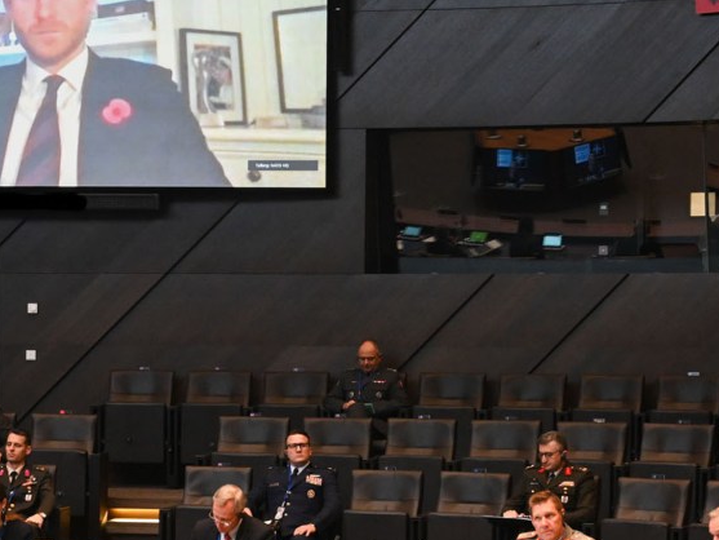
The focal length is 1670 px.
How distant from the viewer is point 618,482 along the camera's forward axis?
8.96 metres

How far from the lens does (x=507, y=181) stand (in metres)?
12.1

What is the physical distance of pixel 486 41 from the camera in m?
11.9

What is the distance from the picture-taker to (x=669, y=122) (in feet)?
38.0

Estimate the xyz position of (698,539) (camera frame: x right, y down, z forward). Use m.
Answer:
(1.68, 1.34, 8.32)

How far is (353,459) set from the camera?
9.77 meters

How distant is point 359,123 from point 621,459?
355 cm

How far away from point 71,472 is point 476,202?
3673 millimetres

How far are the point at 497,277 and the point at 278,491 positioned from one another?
129 inches

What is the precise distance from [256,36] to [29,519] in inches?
169

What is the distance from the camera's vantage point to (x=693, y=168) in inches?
462

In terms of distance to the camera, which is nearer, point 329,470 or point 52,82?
point 329,470

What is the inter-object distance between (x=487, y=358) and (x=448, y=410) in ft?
3.88

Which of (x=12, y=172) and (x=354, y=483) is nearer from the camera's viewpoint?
(x=354, y=483)

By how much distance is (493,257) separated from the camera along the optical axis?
12092mm

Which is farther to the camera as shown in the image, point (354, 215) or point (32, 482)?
point (354, 215)

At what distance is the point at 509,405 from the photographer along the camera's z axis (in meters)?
11.0

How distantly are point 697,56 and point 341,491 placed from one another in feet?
13.3

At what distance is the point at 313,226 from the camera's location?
12.2 metres

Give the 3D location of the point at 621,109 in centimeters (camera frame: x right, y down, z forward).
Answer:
(184, -113, 1167)

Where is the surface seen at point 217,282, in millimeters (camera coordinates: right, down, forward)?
(-1041, 89, 12262)
